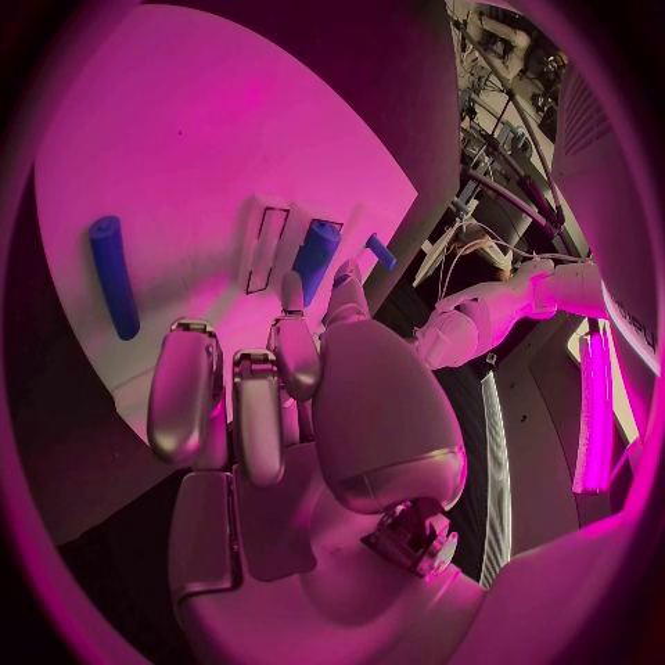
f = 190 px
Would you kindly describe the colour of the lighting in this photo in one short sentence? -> The scene is lit with a strong pink-magenta glow.
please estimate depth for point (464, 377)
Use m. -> That's 2.032 metres.
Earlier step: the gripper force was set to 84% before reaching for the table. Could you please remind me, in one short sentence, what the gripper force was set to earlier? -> The gripper force was set to 84%.
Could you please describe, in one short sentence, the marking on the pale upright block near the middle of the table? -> It has a dark, thin rectangular outline on it.
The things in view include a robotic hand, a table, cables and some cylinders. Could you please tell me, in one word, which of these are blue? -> Cylinders
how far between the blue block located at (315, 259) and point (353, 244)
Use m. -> Close to 0.096 metres.
